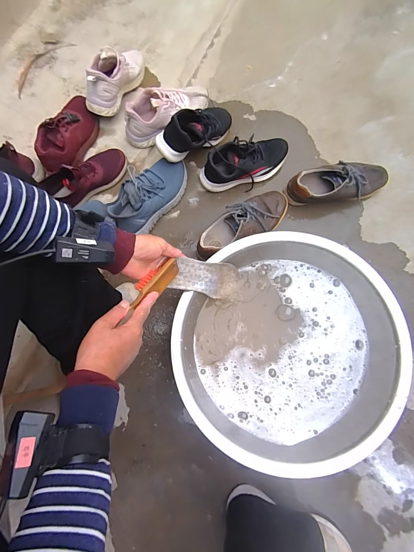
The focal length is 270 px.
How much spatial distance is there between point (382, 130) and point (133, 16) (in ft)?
2.835

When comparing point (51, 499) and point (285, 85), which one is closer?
point (51, 499)

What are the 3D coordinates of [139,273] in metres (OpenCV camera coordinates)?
(-0.113, -0.004, 0.456)

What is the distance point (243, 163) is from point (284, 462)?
0.663 m

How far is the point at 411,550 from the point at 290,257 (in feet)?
2.132

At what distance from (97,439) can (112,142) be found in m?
0.773

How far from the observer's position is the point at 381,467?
1.952 feet

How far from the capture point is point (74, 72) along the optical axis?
84.5cm

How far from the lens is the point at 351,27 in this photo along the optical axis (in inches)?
34.21

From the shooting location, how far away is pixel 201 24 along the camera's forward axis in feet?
2.908

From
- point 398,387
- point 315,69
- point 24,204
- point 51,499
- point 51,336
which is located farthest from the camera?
point 315,69

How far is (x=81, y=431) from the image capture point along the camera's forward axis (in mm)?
277

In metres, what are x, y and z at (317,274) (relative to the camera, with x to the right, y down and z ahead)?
(0.259, -0.003, 0.641)

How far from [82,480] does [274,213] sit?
2.075 feet

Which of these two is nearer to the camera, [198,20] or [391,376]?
[391,376]

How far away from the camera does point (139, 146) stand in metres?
0.772

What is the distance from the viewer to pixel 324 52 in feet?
2.805

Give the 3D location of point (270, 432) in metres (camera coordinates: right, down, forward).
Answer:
(0.130, 0.322, 0.560)

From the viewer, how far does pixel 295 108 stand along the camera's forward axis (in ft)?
2.687

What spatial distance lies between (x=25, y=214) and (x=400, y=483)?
85.5 cm

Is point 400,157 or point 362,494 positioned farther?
point 400,157

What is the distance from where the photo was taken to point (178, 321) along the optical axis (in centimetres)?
55.8

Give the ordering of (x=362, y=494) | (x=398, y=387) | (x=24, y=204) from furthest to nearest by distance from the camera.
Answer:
(x=362, y=494) → (x=398, y=387) → (x=24, y=204)
